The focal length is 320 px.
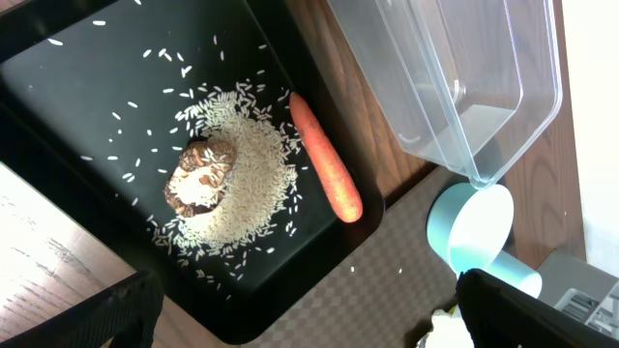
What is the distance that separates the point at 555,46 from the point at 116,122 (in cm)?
35.4

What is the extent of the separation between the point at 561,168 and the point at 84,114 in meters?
0.666

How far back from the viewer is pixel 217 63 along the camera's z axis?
23.5 cm

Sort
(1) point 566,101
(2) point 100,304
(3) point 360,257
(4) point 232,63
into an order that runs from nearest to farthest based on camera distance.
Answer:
(2) point 100,304 < (4) point 232,63 < (3) point 360,257 < (1) point 566,101

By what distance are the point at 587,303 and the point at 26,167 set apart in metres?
0.750

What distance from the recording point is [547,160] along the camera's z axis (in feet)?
1.663

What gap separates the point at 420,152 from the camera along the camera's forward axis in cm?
31.6

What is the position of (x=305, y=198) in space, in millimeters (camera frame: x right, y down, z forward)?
(-7, 23, 304)

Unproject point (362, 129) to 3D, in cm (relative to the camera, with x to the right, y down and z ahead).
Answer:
(5.0, -4.6, 31.6)

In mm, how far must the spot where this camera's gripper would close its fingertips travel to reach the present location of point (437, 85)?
178

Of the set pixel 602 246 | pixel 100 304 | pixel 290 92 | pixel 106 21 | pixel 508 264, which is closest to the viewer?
pixel 100 304

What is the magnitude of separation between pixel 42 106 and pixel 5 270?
115 millimetres

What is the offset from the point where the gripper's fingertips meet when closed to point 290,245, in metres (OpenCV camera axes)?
(-0.020, 0.036, 0.216)

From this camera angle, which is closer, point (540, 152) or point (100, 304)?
point (100, 304)

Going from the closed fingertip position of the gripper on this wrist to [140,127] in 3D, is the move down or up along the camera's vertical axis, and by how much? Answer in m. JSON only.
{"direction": "up", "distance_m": 0.067}

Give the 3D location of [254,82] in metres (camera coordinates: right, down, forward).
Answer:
(-0.046, -0.074, 0.252)

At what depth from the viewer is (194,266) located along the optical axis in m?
0.270

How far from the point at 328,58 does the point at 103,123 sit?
0.182 metres

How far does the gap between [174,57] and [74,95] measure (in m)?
0.067

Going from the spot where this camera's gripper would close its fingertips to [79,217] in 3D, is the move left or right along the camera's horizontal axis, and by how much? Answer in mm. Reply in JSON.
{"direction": "left", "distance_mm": 142}

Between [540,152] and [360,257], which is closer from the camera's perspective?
[360,257]

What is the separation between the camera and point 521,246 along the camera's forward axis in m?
0.541

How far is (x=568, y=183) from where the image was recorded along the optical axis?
0.560m

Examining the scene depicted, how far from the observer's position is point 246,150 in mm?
261

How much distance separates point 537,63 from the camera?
0.281 metres

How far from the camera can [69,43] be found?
0.192 metres

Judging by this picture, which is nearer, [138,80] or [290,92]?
[138,80]
